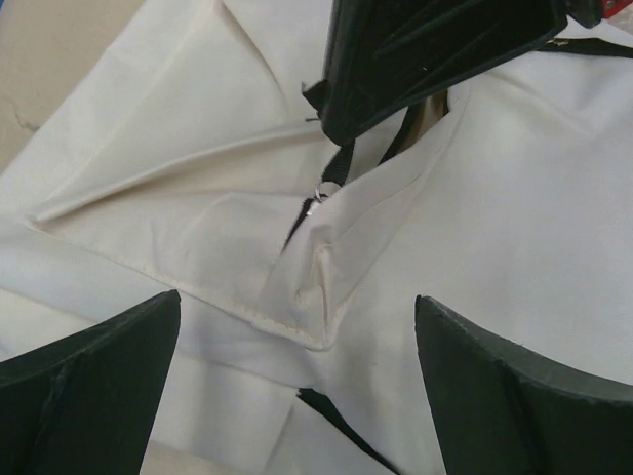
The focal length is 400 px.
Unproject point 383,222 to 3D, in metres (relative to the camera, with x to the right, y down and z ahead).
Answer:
(0.033, -0.007, 0.196)

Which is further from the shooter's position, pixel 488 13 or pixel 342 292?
pixel 342 292

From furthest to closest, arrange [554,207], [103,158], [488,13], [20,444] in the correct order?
[103,158] → [554,207] → [488,13] → [20,444]

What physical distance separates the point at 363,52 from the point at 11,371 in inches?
4.82

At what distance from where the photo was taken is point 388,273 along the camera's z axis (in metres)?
0.208

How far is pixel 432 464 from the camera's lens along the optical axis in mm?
184

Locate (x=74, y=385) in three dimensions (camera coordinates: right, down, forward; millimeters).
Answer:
(-51, 31, 84)

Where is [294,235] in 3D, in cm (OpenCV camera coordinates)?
(-0.9, -0.1, 16.9)

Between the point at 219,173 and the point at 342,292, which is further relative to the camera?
the point at 219,173

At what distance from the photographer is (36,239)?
8.05 inches

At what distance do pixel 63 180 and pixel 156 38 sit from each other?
12.6 cm

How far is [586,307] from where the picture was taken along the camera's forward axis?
0.201m

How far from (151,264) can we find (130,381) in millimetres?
90

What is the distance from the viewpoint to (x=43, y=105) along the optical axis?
30.2 centimetres

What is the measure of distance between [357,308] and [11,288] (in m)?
0.174

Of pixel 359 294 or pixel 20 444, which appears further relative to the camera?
pixel 359 294

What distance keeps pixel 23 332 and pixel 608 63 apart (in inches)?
14.26

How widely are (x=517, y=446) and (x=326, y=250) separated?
111 mm

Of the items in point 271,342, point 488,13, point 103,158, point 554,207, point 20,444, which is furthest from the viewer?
point 103,158

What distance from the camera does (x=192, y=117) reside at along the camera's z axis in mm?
246

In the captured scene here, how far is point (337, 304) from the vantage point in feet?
0.611

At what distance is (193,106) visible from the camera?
250mm

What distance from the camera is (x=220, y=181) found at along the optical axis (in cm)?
21.6
